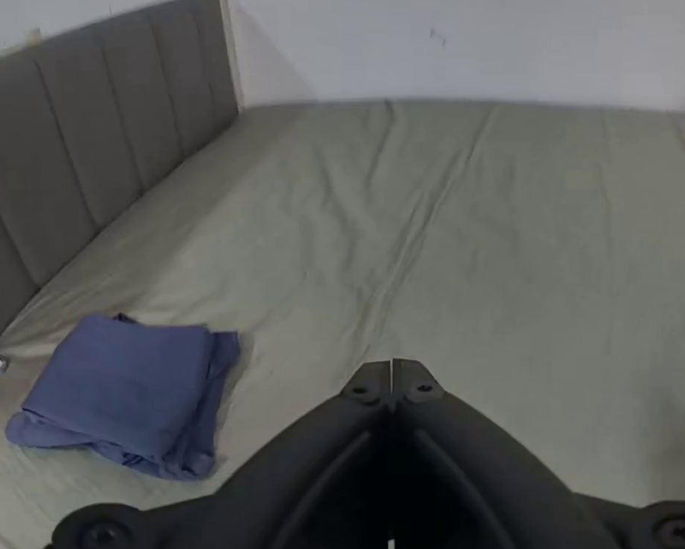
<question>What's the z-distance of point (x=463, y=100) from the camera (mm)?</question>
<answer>1003 mm.</answer>
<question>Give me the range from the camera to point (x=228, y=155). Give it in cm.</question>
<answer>89.8 cm.</answer>
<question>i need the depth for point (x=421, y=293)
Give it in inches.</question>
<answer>20.1 in.</answer>
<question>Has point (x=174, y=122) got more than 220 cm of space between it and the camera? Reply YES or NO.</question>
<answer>NO.</answer>
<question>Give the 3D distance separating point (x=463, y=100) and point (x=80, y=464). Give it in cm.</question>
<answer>108.8 cm.</answer>
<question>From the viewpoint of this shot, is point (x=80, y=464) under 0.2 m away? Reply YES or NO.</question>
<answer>NO.</answer>
